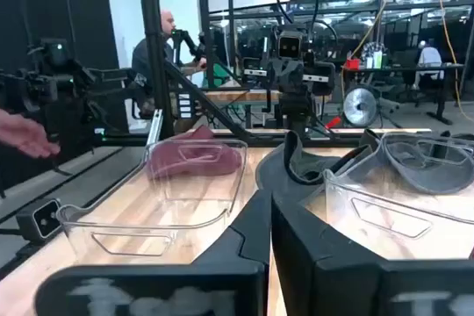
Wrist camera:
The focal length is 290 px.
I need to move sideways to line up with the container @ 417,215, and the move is two hundred fifty-one millimetres right.
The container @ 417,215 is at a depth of four hundred thirty-four millimetres.
